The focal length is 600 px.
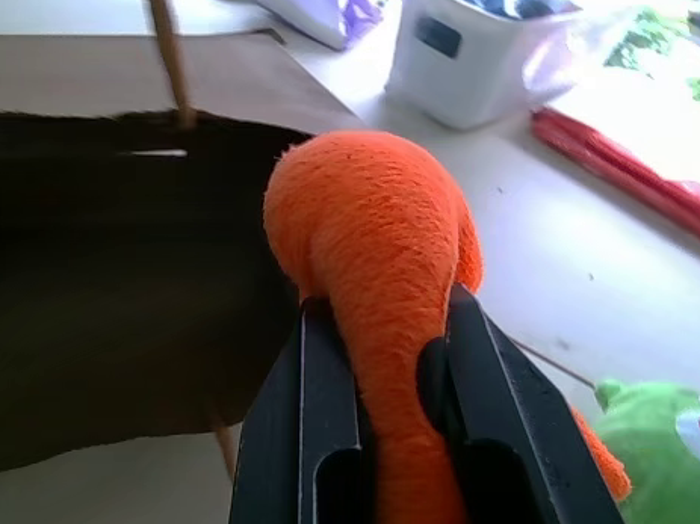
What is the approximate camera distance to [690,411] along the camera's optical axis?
0.23 m

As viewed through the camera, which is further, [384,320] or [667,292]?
[667,292]

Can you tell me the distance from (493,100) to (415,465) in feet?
1.42

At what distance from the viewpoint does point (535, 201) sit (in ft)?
1.36

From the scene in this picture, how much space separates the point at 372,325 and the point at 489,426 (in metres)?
0.02

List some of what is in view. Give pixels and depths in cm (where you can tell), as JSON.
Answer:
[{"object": "orange toy", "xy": [366, 242], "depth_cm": 8.0}, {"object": "bag", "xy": [41, 274]}]

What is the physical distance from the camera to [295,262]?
0.09 meters

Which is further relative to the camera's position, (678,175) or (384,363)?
(678,175)

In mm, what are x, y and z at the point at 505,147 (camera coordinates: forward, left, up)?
(455, -117, 87)

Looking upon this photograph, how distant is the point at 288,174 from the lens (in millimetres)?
97

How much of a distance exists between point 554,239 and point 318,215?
0.33 meters

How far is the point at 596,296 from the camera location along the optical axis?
35.3 centimetres

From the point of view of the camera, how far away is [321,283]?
85 mm

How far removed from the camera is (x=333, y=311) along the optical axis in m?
0.08

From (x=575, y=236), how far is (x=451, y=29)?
171mm

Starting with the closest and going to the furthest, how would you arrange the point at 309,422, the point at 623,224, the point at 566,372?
1. the point at 309,422
2. the point at 566,372
3. the point at 623,224

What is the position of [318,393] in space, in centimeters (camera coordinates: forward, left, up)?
(6.7, 0.4, -1.5)

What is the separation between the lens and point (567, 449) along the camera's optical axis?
0.06 metres
